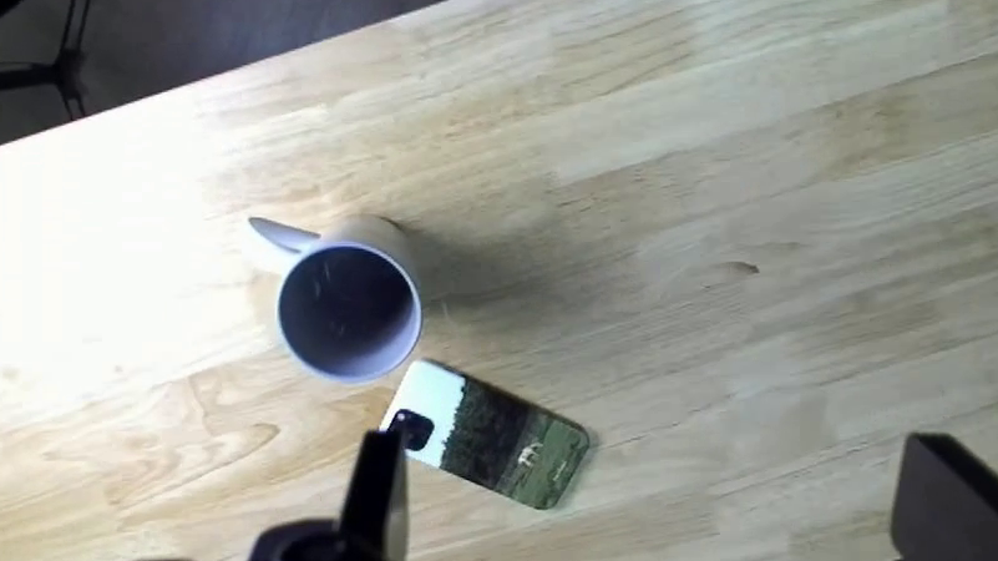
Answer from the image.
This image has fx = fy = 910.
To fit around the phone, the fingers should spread 76 mm.
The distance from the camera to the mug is 640 mm.
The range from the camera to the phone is 686 mm.
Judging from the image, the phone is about 150 mm long.
